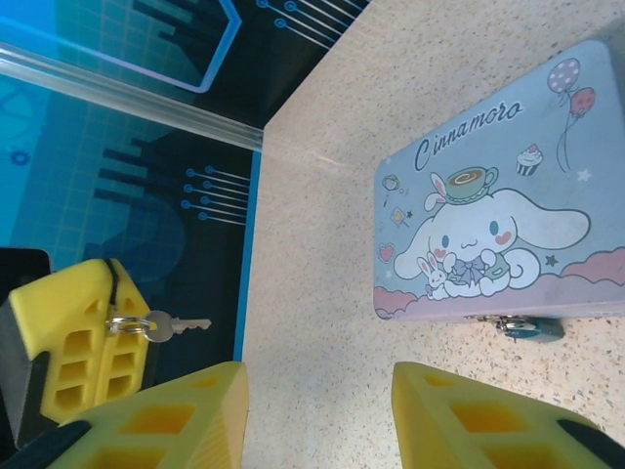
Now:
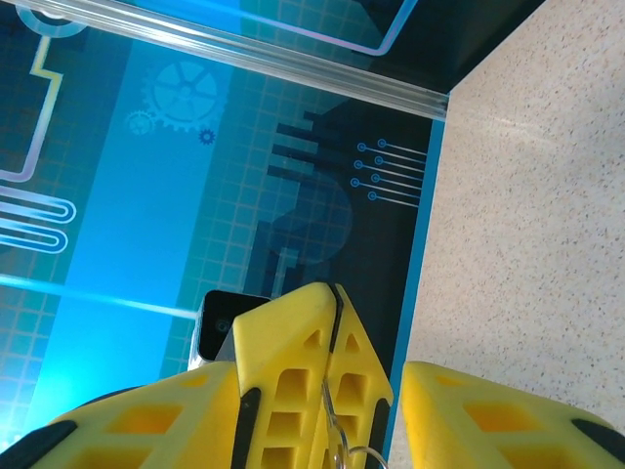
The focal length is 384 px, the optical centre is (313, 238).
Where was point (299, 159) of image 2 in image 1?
[128, 183]
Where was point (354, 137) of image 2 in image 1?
[182, 163]
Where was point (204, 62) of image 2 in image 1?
[15, 82]
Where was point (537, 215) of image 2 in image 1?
[322, 212]
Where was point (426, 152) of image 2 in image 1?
[249, 178]
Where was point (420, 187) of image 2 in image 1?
[246, 207]
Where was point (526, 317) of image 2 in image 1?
[320, 287]
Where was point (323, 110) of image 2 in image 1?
[151, 138]
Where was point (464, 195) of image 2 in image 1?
[277, 207]
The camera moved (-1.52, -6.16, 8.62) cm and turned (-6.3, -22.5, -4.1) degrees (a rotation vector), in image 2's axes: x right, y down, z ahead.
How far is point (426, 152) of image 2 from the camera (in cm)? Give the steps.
Match in image 1: (249, 178)
Lens distortion: small
Without the rotation = (249, 178) rotated by (6.3, 22.5, 4.1) degrees = (409, 133)
Disparity in y = 133 − 152 = -19 px
Pixels from centre = 133 − 238 = -105 px
Depth = (focal length × move down − pixels from centre × move ahead) / disparity = (384 × (-6.16) − (-105) × 8.62) / (-19) = (-2365.44 − (-905.1)) / (-19) = -1460.34 / (-19) = 76.9 cm
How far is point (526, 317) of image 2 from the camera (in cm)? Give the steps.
Match in image 1: (320, 287)
Lens distortion: small
Without the rotation = (320, 287) rotated by (6.3, 22.5, 4.1) degrees = (477, 253)
Disparity in y = 253 − 317 = -64 px
Pixels from centre = 253 − 238 = 15 px
Depth = (focal length × move down − pixels from centre × move ahead) / disparity = (384 × (-6.16) − 15 × 8.62) / (-64) = (-2365.44 − 129.3) / (-64) = -2494.74 / (-64) = 39.0 cm
